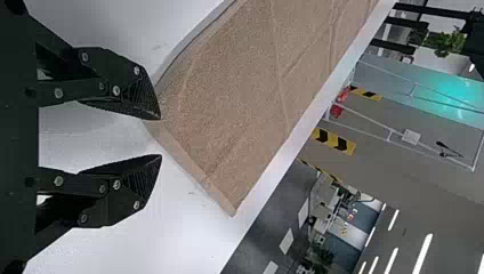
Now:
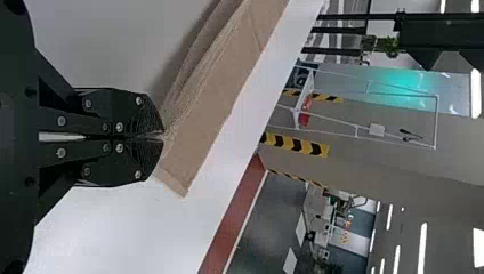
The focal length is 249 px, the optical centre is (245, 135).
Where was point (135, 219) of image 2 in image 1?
[183, 225]
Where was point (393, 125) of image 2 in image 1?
[431, 135]
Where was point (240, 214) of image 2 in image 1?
hidden
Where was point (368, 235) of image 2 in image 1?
[367, 231]
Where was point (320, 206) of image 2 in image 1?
[327, 194]
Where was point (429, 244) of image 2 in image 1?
[430, 255]
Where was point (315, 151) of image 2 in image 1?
[341, 146]
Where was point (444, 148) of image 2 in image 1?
[482, 172]
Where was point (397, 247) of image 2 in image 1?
[395, 249]
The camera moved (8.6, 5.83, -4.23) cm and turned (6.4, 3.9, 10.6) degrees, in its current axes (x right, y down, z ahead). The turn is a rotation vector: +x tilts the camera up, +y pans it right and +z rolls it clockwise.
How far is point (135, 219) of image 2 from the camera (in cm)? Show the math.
In image 1: (183, 225)
Lens distortion: small
Corrected for the turn = (183, 225) rotated by (-6.4, -3.9, -10.6) degrees = (183, 272)
Disparity in y = 272 − 219 = 53 px
Pixels from centre = 272 − 135 = 137 px
Depth = (focal length × move down − pixels from centre × move ahead) ÷ disparity = (249 × 5.83 − 137 × (-4.23)) ÷ 53 = (1451.67 − (-579.51)) ÷ 53 = 2031.18 ÷ 53 = 38.3 cm
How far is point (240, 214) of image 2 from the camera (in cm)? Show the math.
In image 1: hidden, so can't triangulate
Estimated depth ≈ 291.3 cm
